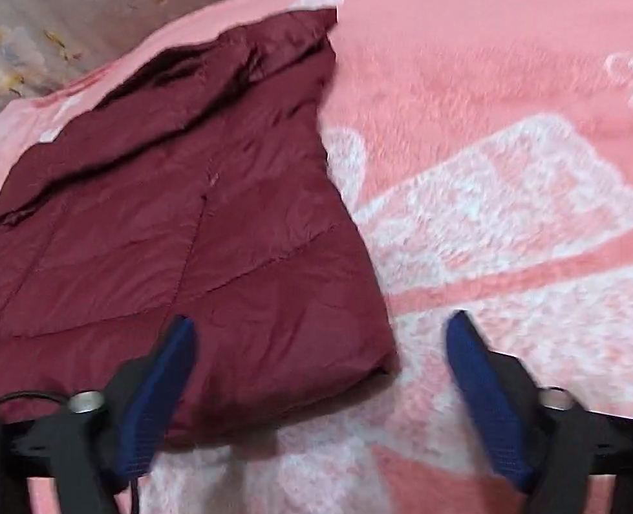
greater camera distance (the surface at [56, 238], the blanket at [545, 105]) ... The surface at [56, 238]
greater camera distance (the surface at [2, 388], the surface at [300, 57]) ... The surface at [300, 57]
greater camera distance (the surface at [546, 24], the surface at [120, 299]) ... The surface at [546, 24]
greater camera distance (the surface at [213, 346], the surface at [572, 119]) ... The surface at [572, 119]
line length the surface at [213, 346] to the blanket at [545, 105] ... 7.9 inches
